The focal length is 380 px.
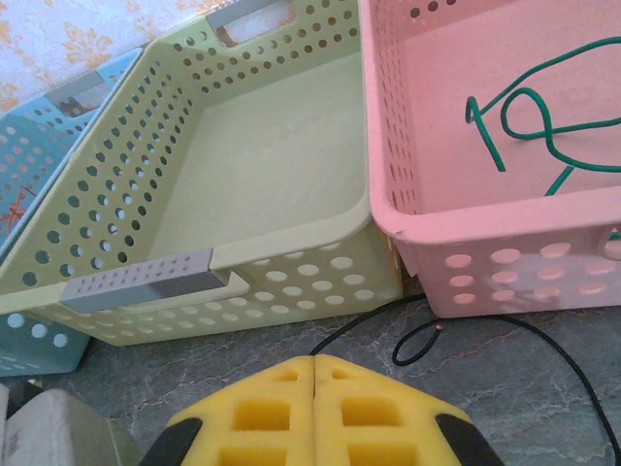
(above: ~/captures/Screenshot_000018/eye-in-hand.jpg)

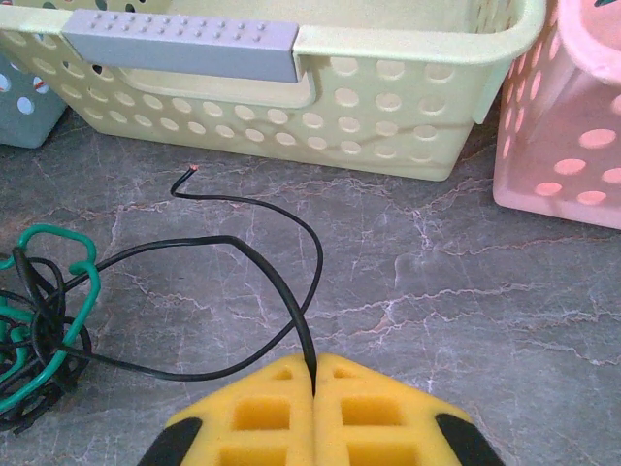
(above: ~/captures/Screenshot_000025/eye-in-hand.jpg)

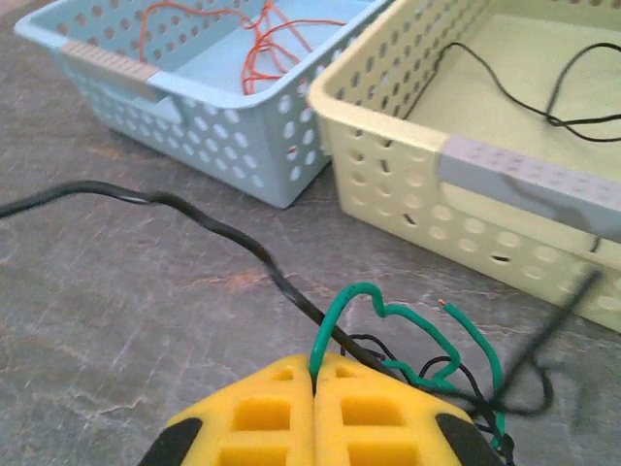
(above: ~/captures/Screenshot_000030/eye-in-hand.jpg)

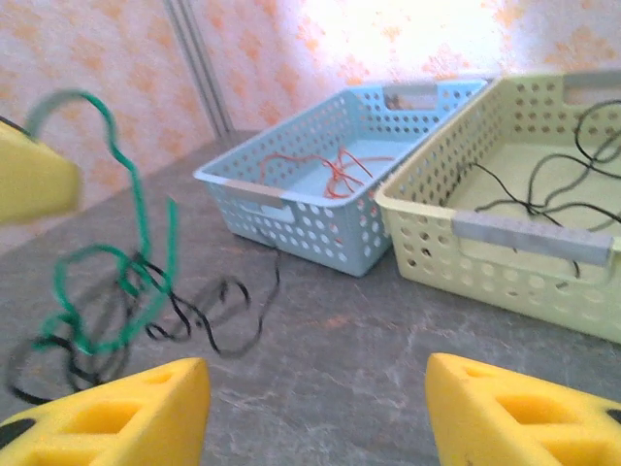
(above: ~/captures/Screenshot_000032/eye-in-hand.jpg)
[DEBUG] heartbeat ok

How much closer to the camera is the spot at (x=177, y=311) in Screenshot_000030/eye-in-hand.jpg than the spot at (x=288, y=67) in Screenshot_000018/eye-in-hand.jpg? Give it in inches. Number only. 6.8
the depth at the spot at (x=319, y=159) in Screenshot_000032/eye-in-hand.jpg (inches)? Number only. 21.1
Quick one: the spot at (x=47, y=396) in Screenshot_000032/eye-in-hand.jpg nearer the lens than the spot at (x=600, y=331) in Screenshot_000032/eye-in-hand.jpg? No
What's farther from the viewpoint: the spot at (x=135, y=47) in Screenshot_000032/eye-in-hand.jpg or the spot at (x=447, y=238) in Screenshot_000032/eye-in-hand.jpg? spot at (x=135, y=47) in Screenshot_000032/eye-in-hand.jpg
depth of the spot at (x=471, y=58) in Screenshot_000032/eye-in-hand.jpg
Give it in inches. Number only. 17.8
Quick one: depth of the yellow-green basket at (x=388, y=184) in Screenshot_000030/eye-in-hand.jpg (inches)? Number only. 6.9
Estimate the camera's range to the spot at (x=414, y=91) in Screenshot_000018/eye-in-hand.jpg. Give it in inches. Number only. 11.2
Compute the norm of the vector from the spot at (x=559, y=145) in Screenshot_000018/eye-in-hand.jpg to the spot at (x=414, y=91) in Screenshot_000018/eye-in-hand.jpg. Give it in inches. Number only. 4.5
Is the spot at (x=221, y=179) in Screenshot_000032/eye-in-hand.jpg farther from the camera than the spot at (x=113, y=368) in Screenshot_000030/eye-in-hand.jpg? Yes
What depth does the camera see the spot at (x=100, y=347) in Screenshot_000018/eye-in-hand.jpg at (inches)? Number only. 10.2
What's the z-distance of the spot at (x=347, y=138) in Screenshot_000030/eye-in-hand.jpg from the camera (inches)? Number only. 6.5
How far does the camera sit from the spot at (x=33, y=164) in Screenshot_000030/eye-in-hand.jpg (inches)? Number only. 11.4
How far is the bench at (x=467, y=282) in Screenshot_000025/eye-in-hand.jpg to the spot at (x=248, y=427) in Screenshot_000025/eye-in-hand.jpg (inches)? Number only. 4.4
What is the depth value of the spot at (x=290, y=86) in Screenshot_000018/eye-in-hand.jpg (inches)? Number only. 14.4
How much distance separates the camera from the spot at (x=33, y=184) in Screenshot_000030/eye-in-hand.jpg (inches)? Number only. 10.8
